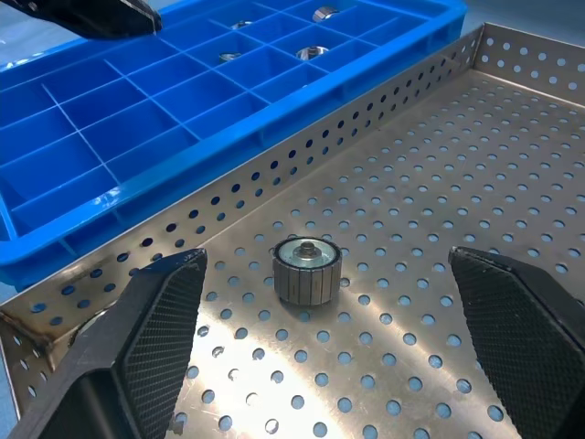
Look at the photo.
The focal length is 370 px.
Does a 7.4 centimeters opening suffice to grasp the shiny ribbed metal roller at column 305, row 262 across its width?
Yep.
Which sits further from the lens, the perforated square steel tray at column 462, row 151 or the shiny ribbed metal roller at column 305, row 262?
perforated square steel tray
